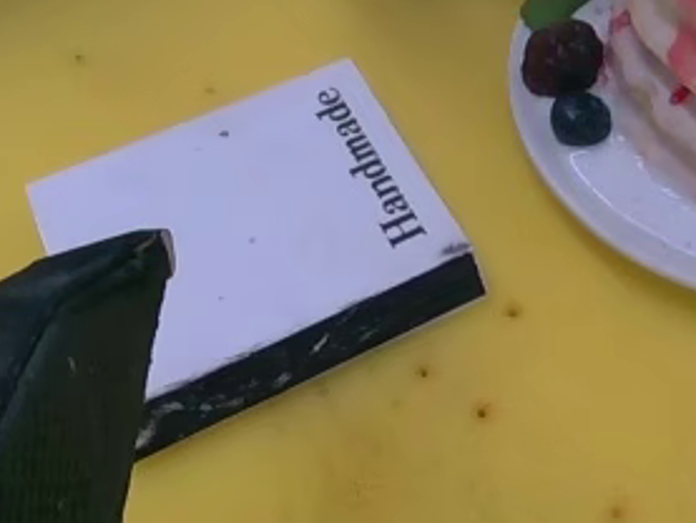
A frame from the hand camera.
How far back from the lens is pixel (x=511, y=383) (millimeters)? 211 millimeters
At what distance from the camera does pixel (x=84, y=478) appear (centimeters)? 8.3 centimeters
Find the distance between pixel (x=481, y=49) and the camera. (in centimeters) 25.6 centimeters
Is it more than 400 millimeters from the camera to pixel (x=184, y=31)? no
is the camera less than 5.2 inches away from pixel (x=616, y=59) no
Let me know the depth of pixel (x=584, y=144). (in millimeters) 225 millimeters
